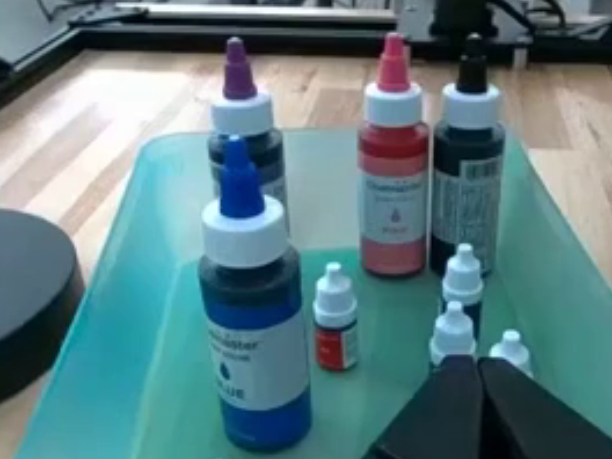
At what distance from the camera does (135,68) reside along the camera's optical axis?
71.7 cm

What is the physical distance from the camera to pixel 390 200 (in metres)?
0.376

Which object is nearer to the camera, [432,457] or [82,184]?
[432,457]

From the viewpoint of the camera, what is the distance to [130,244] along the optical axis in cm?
34.0

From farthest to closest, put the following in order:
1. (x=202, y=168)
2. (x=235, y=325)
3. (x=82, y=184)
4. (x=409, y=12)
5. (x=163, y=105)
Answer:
(x=409, y=12)
(x=163, y=105)
(x=82, y=184)
(x=202, y=168)
(x=235, y=325)

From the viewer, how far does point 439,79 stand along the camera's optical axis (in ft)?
2.134

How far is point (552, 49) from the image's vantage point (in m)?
0.686

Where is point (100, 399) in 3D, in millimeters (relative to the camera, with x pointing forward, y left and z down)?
(272, 70, 60)

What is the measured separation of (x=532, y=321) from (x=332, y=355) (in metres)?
0.097

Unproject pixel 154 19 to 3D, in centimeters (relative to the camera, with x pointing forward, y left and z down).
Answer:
(80.9, 15.1, -21.3)

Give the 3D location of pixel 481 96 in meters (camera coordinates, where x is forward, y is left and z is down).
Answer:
(0.360, -0.086, -0.065)

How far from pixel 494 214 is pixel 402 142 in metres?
0.066

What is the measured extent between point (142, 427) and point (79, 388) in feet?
0.190

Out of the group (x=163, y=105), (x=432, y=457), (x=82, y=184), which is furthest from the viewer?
(x=163, y=105)

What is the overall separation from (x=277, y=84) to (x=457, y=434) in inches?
23.94

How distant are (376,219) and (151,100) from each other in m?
0.318

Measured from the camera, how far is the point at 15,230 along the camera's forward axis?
0.397 meters

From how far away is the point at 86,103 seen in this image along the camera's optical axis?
25.16 inches

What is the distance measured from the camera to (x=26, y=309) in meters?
0.337

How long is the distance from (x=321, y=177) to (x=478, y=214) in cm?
9.1

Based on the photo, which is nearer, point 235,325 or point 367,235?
point 235,325

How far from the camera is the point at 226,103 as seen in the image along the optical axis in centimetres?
34.5

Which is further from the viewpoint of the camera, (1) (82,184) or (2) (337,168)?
(1) (82,184)
